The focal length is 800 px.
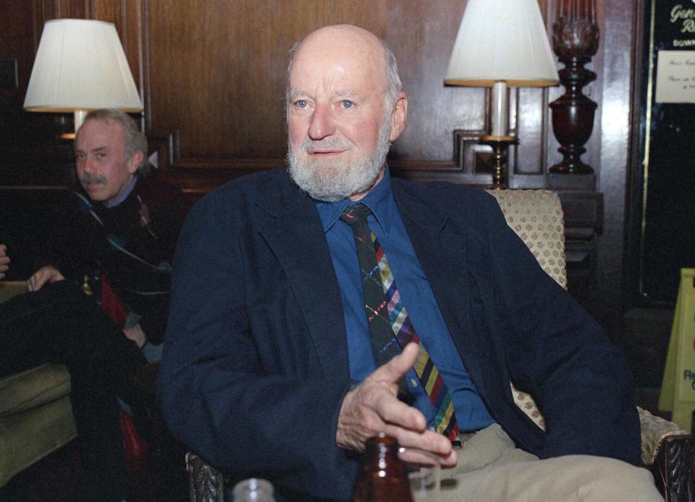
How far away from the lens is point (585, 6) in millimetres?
3303

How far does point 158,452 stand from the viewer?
2074 millimetres

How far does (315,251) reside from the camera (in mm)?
1646

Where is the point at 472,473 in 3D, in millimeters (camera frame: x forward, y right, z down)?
(1299, 203, 361)

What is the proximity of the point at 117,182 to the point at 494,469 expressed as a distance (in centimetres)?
221

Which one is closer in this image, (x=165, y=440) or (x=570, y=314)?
(x=570, y=314)

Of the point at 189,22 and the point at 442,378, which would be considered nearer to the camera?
the point at 442,378

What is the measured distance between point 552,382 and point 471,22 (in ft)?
5.06

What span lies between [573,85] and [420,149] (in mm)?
702

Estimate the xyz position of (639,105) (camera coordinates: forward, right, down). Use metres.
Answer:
(3.41, 1.25, -0.62)

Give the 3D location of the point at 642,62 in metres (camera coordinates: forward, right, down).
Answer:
(3.39, 1.25, -0.80)

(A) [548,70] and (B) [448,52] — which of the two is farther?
(B) [448,52]

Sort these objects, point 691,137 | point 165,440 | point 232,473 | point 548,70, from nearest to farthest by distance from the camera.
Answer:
point 232,473
point 165,440
point 548,70
point 691,137

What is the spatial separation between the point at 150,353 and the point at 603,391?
1819 mm

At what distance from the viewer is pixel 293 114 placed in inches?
69.5

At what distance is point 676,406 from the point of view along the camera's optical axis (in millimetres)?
3191

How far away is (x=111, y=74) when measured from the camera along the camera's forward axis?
10.6ft

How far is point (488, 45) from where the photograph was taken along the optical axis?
108 inches

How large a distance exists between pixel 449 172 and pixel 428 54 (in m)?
0.52

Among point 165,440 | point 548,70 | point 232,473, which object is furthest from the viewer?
point 548,70

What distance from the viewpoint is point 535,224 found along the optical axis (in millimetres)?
2109

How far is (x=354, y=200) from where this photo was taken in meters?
1.83

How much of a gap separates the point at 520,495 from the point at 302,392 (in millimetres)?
376
